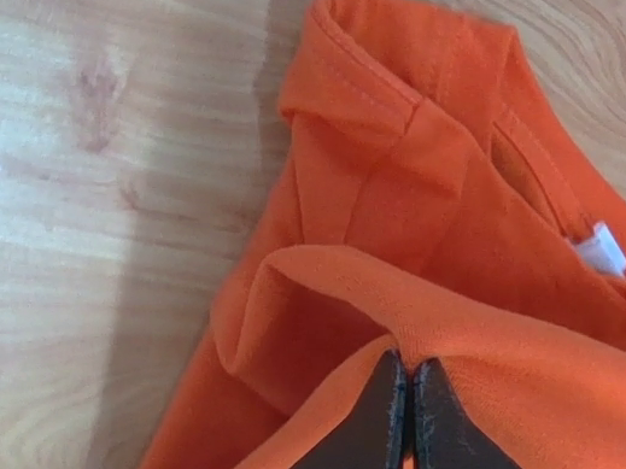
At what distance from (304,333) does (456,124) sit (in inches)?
3.43

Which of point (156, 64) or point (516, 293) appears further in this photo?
point (516, 293)

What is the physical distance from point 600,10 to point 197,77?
0.498 ft

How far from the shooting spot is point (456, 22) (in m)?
0.268

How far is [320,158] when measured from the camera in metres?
0.265

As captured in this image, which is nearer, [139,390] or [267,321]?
[267,321]

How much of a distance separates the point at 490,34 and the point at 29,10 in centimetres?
14.7

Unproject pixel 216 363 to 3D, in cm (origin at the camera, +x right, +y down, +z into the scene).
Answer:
(-3.2, 4.4, 27.0)

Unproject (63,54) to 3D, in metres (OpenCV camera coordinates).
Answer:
(-0.074, -0.054, 0.250)

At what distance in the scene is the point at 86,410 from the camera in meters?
0.276

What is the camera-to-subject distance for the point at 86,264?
0.265 meters

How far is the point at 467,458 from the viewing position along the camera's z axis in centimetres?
9.2

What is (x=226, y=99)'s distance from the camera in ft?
0.867

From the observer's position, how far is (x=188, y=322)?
27.8 cm

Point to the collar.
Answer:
(487, 150)

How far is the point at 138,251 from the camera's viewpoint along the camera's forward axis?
0.268 m

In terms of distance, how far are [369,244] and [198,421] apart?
0.084 m
